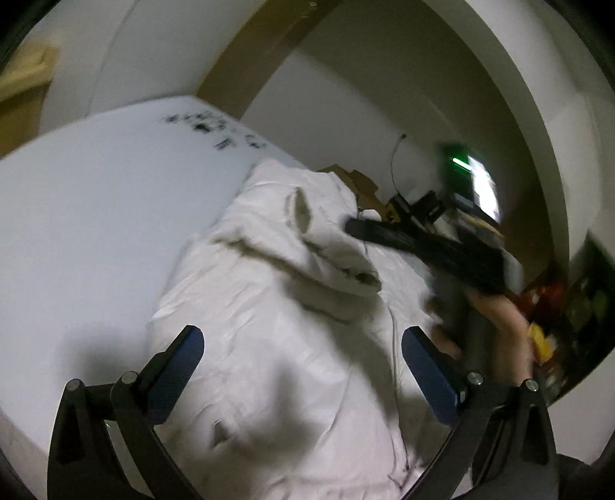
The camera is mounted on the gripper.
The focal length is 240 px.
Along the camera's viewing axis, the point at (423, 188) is 194 cm out.
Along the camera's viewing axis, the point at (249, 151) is 55 cm out.
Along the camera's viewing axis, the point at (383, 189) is 199 cm out.
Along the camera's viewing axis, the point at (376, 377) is 25 cm out.
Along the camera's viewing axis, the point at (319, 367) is 21 cm out.
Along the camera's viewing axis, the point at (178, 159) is 34 cm out.
